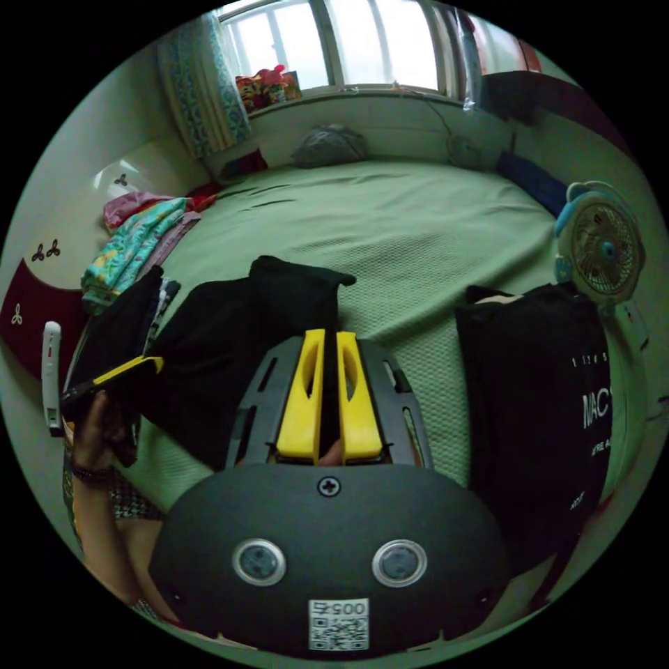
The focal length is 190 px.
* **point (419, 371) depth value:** 10.4 in
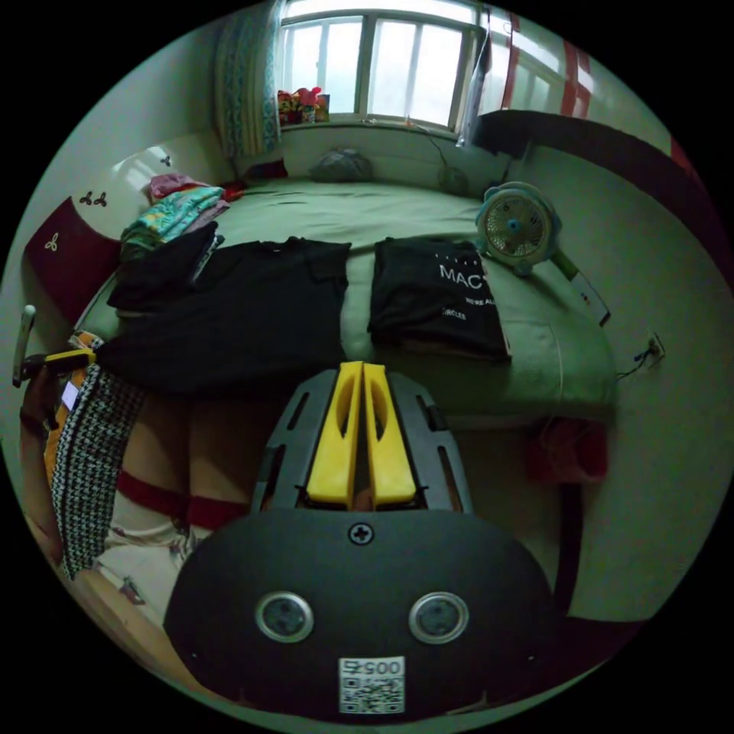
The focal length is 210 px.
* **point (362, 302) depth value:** 21.1 in
